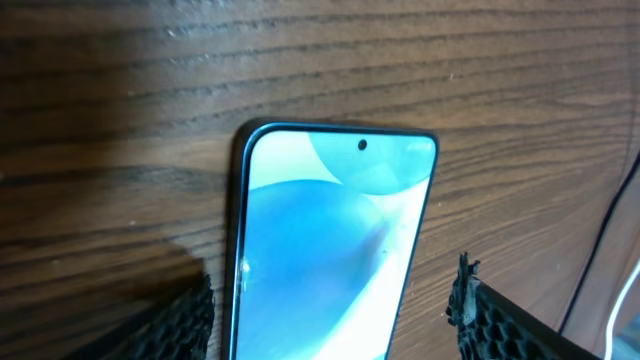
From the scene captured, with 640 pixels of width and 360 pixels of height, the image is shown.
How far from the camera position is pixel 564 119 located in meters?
0.19

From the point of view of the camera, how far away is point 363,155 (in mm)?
103

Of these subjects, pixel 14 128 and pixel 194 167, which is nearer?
pixel 14 128

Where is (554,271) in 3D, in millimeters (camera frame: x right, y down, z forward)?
(196, 76, 269)

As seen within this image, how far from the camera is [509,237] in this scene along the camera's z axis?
0.20 metres

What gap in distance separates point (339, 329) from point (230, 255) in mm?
57

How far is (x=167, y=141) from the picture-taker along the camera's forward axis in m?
0.08

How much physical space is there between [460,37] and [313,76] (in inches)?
2.59

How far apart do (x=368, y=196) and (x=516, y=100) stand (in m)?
0.10

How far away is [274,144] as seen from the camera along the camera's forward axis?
8.7 cm

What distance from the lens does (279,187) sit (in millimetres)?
91

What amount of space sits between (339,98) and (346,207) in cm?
3.5

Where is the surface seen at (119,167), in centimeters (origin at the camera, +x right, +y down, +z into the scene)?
(-4.6, -0.3, 7.4)

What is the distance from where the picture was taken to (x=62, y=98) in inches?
2.56

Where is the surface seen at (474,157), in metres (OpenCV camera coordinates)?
(0.072, -0.011, 0.151)

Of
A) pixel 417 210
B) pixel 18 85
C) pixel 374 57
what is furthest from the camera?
pixel 417 210

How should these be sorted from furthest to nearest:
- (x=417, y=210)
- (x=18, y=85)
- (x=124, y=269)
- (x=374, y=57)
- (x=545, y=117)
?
(x=545, y=117) → (x=417, y=210) → (x=374, y=57) → (x=124, y=269) → (x=18, y=85)

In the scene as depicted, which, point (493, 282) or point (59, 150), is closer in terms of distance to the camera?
point (59, 150)

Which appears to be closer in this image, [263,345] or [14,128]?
[14,128]

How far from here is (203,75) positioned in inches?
3.06

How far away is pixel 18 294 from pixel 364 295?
0.10 m

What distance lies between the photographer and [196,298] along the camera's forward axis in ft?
0.29

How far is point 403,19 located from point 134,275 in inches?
4.31
